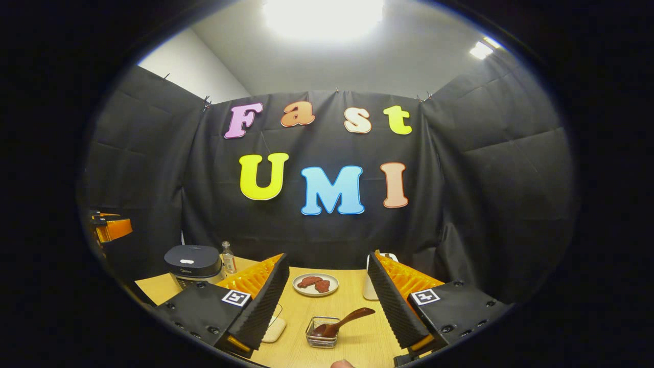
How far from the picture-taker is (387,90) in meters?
2.42

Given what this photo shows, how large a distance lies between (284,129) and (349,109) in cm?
49.6

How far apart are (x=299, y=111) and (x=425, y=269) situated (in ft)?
4.93

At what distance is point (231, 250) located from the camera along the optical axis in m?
0.89

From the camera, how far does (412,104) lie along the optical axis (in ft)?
3.63

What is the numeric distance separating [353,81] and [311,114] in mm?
2088

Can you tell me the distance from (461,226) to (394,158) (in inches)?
25.80

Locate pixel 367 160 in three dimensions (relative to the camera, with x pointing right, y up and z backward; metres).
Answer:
(0.251, 0.190, -1.003)

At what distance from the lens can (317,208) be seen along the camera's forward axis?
37.56 inches

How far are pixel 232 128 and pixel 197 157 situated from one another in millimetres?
379

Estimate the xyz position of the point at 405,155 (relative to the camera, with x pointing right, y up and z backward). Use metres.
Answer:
(0.529, 0.245, -1.011)

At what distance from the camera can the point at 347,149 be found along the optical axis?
1.01 meters

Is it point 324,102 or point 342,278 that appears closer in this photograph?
point 342,278

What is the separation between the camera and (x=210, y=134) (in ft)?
3.28

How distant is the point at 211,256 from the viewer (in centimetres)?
42.7

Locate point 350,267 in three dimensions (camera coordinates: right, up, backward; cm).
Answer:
(14.4, -56.9, -90.9)

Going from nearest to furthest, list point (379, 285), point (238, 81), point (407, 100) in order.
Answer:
point (379, 285)
point (407, 100)
point (238, 81)

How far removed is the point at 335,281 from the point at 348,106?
1246 millimetres

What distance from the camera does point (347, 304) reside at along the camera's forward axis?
0.45m

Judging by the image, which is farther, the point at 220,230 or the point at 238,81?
the point at 238,81

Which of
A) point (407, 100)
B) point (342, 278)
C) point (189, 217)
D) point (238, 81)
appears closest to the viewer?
point (342, 278)

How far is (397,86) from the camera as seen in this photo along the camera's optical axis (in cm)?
222.5

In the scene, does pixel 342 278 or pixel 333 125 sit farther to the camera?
pixel 333 125
